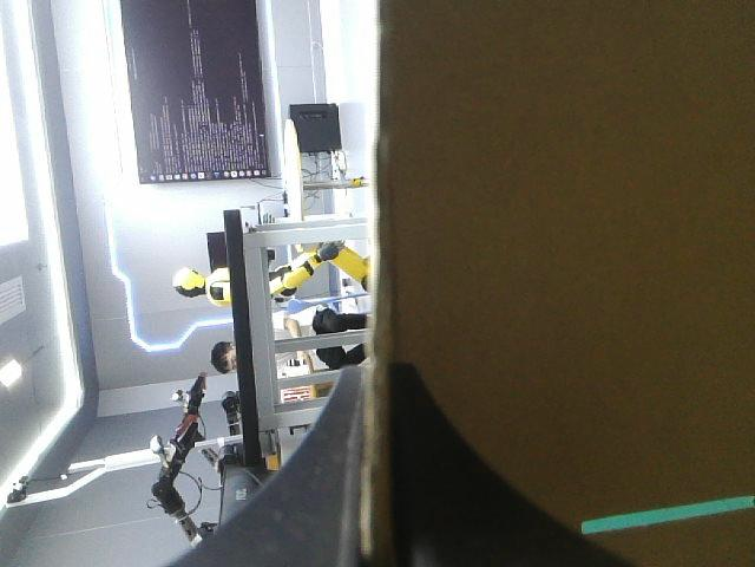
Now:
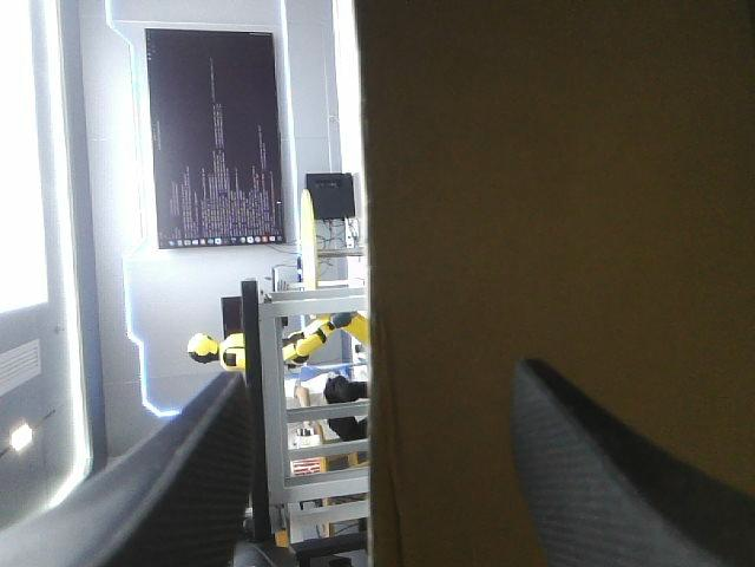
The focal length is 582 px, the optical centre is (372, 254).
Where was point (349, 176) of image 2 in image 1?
[335, 107]
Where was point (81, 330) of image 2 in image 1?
[65, 266]
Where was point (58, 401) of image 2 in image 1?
[46, 337]
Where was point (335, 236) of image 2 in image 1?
[321, 170]
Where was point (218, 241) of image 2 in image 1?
[201, 176]
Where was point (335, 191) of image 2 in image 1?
[320, 123]
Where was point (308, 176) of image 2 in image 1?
[292, 107]
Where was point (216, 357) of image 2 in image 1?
[203, 291]
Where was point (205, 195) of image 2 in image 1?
[186, 128]
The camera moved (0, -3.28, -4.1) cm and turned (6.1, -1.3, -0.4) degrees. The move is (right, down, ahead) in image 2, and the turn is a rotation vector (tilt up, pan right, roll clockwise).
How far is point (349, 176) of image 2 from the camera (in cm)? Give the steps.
In image 1: (335, 107)
Lens distortion: small
With the camera's turn undone = (335, 107) rotated by (-6.1, 1.3, 0.4) degrees = (350, 171)
Shift in y = 171 - 176 = -5 px, too small to triangulate
Depth by eye ≈ 530.1 cm
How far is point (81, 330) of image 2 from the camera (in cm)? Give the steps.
In image 1: (65, 266)
Lens distortion: small
With the camera's turn undone = (65, 266) rotated by (-6.1, 1.3, 0.4) degrees = (79, 326)
Shift in y = 326 - 330 = -4 px, too small to triangulate
Depth by eye ≈ 473.0 cm
